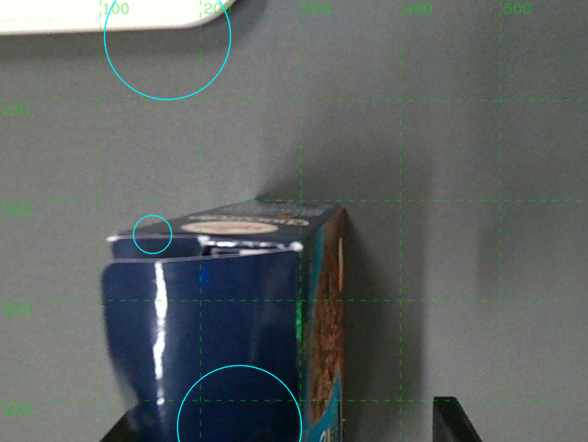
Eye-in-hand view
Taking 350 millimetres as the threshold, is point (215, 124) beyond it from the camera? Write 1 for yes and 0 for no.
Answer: 0
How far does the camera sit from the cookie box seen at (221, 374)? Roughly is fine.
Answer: About 95 millimetres.
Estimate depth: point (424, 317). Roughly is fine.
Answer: About 213 millimetres.
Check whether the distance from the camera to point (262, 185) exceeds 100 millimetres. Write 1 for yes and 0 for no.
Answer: 1
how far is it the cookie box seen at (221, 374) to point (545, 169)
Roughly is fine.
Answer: About 175 millimetres.
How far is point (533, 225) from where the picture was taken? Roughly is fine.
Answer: About 204 millimetres.
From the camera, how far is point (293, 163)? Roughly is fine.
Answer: About 217 millimetres.
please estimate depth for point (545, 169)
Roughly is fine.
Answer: About 202 millimetres.
